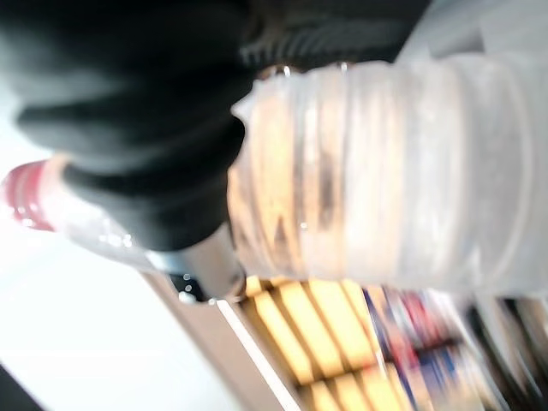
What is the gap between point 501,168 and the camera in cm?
10.4

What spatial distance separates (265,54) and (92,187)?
0.060 meters

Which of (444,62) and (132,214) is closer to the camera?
(132,214)

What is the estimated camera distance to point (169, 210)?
79 millimetres

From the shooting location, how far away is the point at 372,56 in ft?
0.275

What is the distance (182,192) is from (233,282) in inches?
2.54

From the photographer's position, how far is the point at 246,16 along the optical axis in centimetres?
6.1

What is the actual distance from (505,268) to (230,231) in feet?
0.380

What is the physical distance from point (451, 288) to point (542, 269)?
34 millimetres

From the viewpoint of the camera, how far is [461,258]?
0.361ft

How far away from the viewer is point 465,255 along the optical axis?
0.351 ft

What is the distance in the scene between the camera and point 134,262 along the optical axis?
134 mm

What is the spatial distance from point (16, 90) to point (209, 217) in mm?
54

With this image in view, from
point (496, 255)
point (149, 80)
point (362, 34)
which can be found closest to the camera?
point (149, 80)

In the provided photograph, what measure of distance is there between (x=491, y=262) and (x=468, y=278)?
12 mm

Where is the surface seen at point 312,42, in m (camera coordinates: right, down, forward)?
(0.014, -0.048, 0.073)

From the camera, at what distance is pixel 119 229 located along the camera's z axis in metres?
0.140

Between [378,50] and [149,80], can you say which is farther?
[378,50]

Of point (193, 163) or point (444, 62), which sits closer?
point (193, 163)

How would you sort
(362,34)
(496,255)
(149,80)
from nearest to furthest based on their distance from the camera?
(149,80)
(362,34)
(496,255)

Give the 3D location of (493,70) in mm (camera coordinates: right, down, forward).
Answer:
(92, -59, 107)

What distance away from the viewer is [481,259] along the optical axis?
0.350ft

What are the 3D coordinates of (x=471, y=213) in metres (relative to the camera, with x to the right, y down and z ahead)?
(0.082, -0.002, 0.106)
